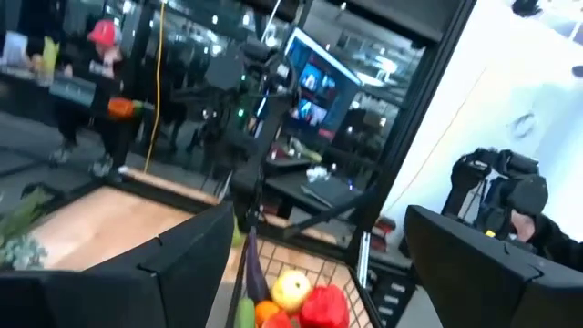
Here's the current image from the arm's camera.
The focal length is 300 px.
In the image from the wrist camera, what shift lines the gripper up on the cucumber at (x=246, y=309) (mm)? -> Left by 83mm and down by 299mm.
how much left or right till im lined up with the red pepper at (x=324, y=308)
Answer in mm. -> Right by 39mm.
by how far is the red pepper at (x=324, y=308) above or below the gripper axis in the wrist cam image
Answer in mm. -> Down by 325mm.
